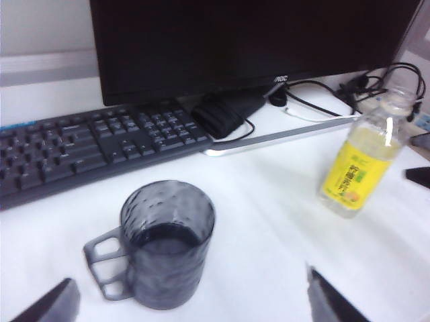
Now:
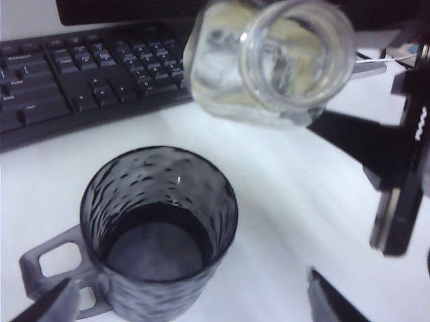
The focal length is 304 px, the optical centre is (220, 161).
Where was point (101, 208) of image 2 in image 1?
[130, 222]
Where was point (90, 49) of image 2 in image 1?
[121, 119]
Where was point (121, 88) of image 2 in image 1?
[143, 146]
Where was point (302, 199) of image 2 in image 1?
[278, 225]
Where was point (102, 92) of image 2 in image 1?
[129, 149]
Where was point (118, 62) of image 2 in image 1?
[141, 127]
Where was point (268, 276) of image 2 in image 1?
[249, 279]
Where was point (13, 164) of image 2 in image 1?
[66, 201]
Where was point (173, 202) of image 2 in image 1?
[178, 221]
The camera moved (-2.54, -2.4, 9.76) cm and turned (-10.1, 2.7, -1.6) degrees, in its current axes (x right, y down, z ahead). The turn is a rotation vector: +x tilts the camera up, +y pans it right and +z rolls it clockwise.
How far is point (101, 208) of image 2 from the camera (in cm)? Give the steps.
Same point in image 1: (130, 222)
Lens distortion: small
Without the rotation = (130, 222) rotated by (10.1, -2.7, 1.6) degrees = (115, 165)
Parallax in y = 165 - 208 = -43 px
Pixels from centre = 165 - 161 = 4 px
Depth = (focal length * move down - pixels from centre * move ahead) / parallax = (304 * (-2.4) - 4 * 9.76) / (-43) = (-729.6 - 39.04) / (-43) = -768.64 / (-43) = 17.9 cm
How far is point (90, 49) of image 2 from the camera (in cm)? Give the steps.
Same point in image 1: (121, 119)
Lens distortion: small
Without the rotation = (121, 119) rotated by (10.1, -2.7, 1.6) degrees = (102, 58)
Parallax in x = 102 - 90 = 12 px
Pixels from centre = 102 - 220 = -118 px
Depth = (focal length * move right - pixels from centre * move ahead) / parallax = (304 * (-2.54) - (-118) * 9.76) / 12 = (-772.16 - (-1151.68)) / 12 = 379.52 / 12 = 31.6 cm
